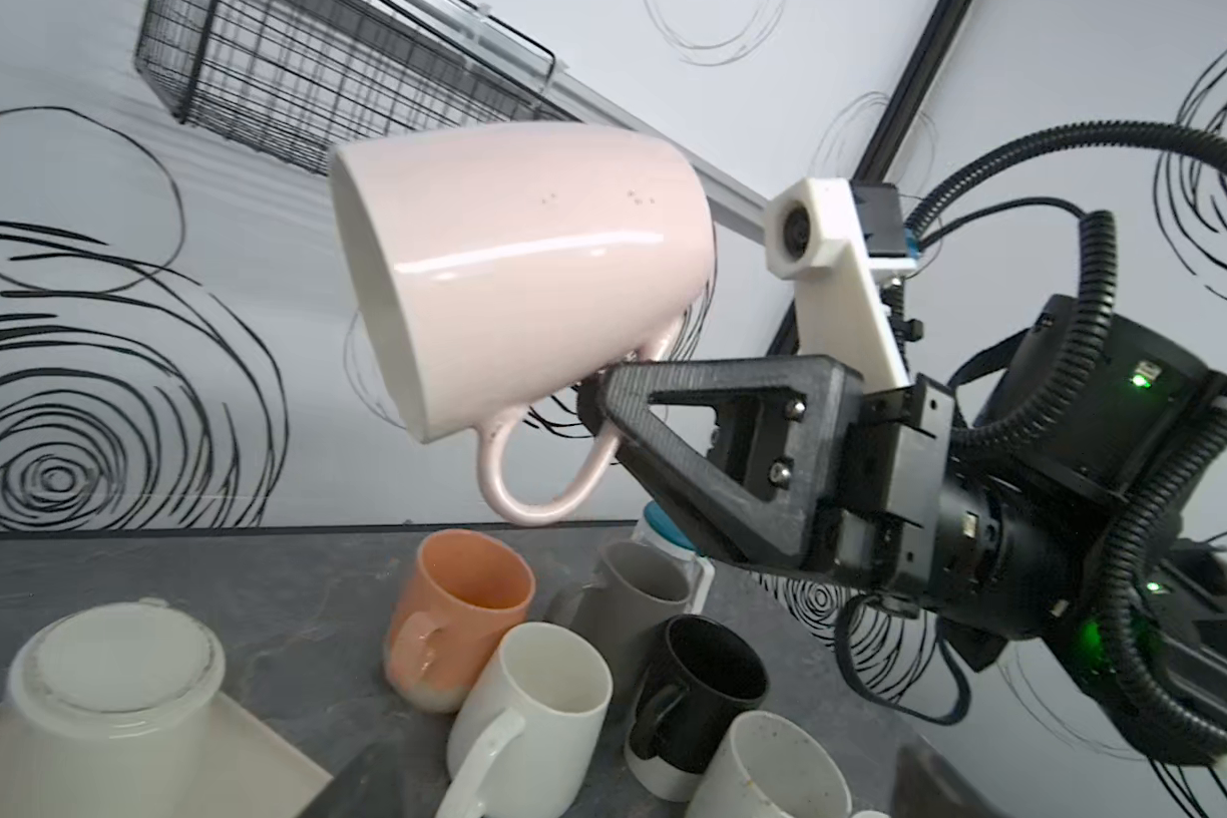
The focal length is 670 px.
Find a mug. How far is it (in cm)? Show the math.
Pixel: (524, 731)
Opposite edges: (456, 718), (589, 760)
Apparent size = sqrt((589 - 456)**2 + (760 - 718)**2) = 139 px
Real size ~ 8.9 cm
Depth = focal length * real size / apparent size = 670 * 8.9 / 139 = 42.9 cm
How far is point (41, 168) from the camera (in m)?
0.427
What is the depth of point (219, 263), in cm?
51.1
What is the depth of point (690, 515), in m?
0.228
